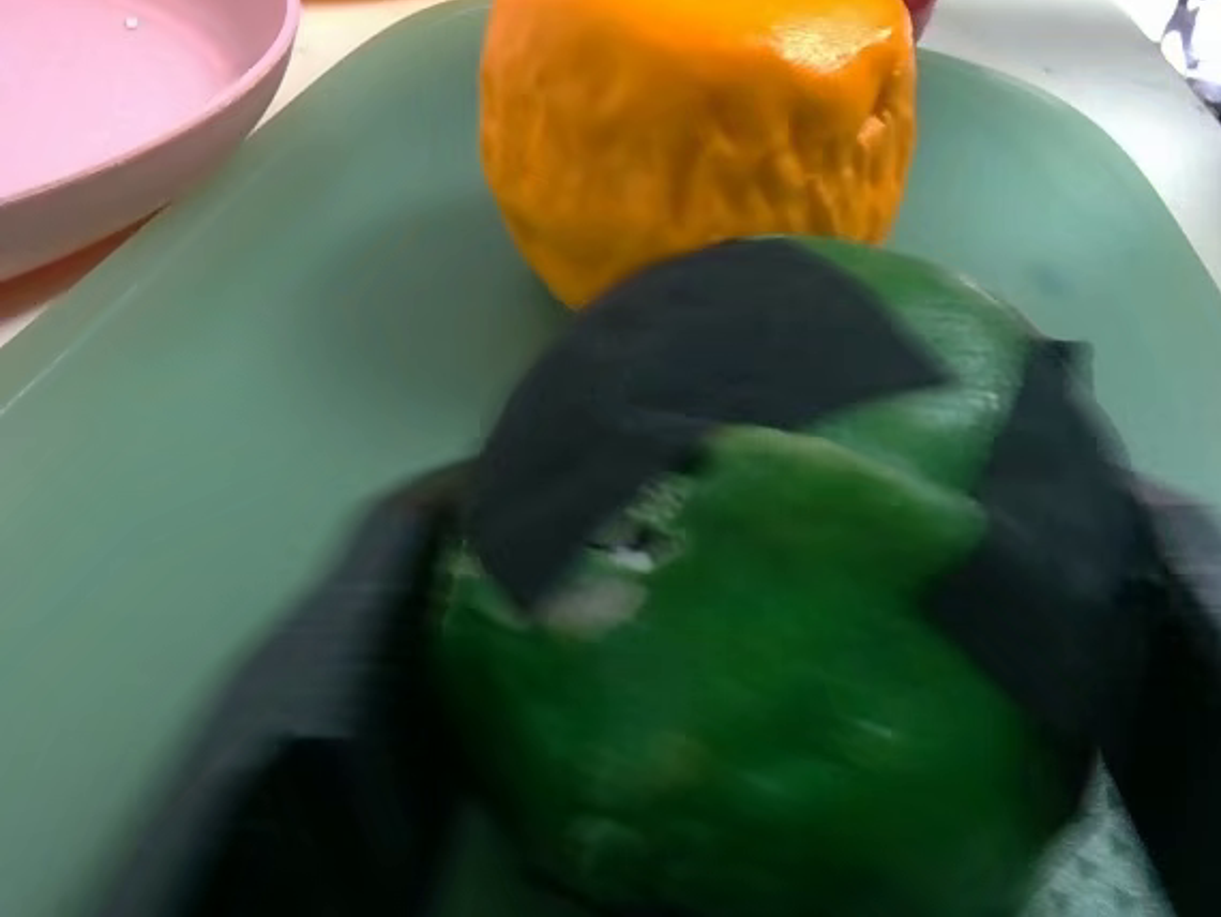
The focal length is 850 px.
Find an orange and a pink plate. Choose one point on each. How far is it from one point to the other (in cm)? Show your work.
Orange: pixel (697, 86), depth ≈ 10.4 cm
Pink plate: pixel (151, 18), depth ≈ 20.4 cm
Offset across the image ≈ 14.4 cm
Depth offset = 20.4 - 10.4 = 10.0 cm
Straight-line distance = sqrt(offset across the image^2 + depth offset^2) = sqrt(14.4^2 + 10.0^2) = 17.5 cm
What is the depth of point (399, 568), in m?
0.070
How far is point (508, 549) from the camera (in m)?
0.063
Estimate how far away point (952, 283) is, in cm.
7.5
